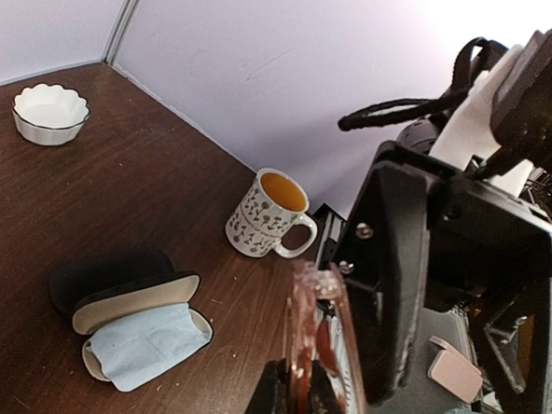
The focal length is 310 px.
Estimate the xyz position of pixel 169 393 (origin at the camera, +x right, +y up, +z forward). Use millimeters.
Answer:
(-119, -202, 288)

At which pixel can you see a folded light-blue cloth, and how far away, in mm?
[137, 343], 292 mm

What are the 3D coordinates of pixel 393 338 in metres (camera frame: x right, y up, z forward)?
(0.032, -0.036, 0.077)

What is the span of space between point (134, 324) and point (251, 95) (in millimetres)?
557

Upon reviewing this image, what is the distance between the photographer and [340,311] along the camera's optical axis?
0.089m

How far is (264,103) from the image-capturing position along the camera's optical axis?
0.696 metres

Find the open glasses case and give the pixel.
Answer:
(130, 301)

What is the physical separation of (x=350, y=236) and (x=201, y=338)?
281 mm

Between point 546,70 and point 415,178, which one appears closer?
point 546,70

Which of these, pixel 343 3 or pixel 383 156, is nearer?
pixel 383 156

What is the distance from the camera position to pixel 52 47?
50.9 cm

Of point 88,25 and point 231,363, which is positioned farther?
point 88,25

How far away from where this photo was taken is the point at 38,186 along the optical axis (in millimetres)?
359

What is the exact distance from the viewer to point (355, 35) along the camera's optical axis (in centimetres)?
57.7

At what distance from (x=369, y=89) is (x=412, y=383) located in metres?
0.606

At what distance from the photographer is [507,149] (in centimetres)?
9.3

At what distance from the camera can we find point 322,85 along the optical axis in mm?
645

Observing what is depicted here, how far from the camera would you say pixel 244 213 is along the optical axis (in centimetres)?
47.3

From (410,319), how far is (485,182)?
0.286 feet
